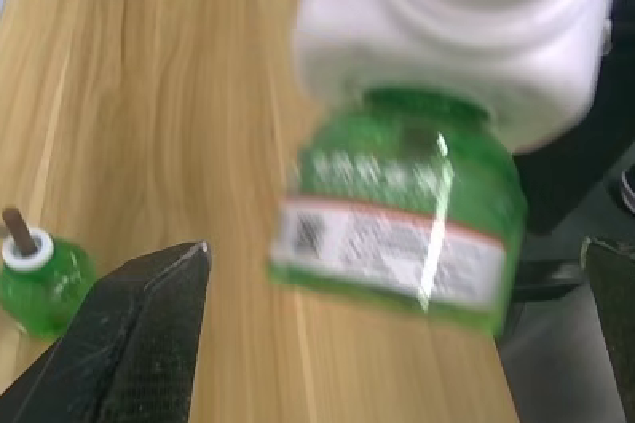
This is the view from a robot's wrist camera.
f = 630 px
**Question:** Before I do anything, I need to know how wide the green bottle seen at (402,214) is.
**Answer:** 3.6 cm

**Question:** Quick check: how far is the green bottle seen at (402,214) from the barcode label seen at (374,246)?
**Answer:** Best guess: 0.6 cm.

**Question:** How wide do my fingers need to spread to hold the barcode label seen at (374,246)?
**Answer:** Just about 1.1 cm.

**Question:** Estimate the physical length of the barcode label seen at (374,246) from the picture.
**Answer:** 3.4 cm.

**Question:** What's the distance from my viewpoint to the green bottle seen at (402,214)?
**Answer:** The depth is 9.0 cm.

